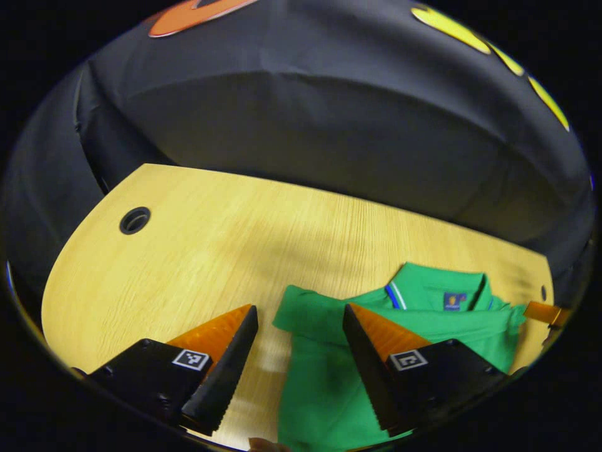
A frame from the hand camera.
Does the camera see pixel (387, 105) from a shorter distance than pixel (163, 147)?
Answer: yes
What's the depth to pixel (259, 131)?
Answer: 228 millimeters
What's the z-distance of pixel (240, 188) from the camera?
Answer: 320 millimeters
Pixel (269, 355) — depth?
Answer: 163 millimeters
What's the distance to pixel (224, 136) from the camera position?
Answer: 245 millimeters
